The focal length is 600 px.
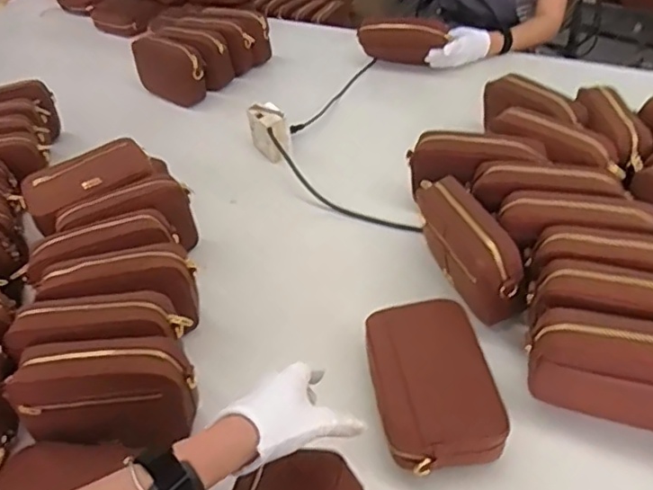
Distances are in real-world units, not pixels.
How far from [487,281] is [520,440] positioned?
0.18m

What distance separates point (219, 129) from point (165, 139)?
4.37 inches

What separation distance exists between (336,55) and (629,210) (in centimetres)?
84.4

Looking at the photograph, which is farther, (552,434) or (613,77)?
(613,77)

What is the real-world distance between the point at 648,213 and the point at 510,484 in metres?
0.35

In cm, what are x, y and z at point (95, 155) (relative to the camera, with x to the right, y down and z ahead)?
(-36.1, -14.2, 91.9)

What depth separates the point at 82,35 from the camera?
62.93 inches

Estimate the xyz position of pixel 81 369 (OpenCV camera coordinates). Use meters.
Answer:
(-0.258, 0.129, 0.625)

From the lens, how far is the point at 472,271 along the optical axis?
0.71 meters

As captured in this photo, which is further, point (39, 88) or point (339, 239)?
point (39, 88)

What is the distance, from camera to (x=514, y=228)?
0.76 m

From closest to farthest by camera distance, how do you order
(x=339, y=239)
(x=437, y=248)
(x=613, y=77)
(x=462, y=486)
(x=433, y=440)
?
(x=433, y=440)
(x=462, y=486)
(x=437, y=248)
(x=339, y=239)
(x=613, y=77)

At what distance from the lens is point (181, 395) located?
0.64 meters

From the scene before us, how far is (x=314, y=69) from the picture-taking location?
52.76 inches

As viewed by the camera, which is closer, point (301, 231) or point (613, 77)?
point (301, 231)

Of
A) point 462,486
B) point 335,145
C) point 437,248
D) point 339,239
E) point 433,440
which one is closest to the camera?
point 433,440

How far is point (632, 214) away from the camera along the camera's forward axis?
720mm

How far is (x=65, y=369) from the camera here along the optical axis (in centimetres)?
62.4

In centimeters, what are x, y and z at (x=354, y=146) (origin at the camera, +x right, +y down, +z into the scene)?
(5.3, -19.0, 113.3)

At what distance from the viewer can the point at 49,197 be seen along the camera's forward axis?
0.87 meters

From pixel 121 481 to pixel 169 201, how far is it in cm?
52.0

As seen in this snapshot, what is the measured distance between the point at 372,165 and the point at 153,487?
77.2 cm

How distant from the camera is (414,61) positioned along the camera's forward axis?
1291mm
